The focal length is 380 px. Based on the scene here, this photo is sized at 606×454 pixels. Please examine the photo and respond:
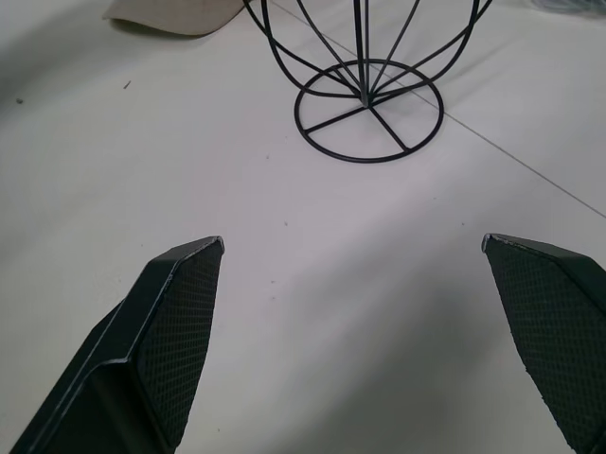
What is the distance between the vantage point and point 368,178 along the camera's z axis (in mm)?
258

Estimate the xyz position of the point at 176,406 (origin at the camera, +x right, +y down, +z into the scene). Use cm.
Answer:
(-2.3, 3.4, 7.0)

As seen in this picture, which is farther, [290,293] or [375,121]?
[375,121]

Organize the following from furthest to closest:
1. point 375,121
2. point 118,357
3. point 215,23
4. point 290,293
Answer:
point 215,23 → point 375,121 → point 290,293 → point 118,357

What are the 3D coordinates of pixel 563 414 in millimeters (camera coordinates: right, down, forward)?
(52, 37, 72)

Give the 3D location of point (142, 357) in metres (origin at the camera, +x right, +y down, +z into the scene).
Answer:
(-0.025, 0.021, 0.059)

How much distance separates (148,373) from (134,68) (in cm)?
38.5

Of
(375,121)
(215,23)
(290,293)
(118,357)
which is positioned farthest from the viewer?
(215,23)

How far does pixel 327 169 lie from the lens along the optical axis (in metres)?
0.267

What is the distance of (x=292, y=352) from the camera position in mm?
193

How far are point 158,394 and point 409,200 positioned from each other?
208mm

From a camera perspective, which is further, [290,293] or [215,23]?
[215,23]

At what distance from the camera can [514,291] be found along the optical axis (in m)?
0.089

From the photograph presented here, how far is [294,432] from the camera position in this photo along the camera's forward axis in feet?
0.568

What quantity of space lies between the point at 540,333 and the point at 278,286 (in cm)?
14.9

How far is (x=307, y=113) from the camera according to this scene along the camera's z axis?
11.85 inches

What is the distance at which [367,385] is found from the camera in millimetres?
182

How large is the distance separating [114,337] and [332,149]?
0.776 feet

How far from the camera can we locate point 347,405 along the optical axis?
17.8 cm

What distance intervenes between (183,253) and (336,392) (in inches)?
5.28

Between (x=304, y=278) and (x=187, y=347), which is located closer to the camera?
(x=187, y=347)

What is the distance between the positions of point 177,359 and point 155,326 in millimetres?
11

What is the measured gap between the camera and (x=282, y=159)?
10.92 inches
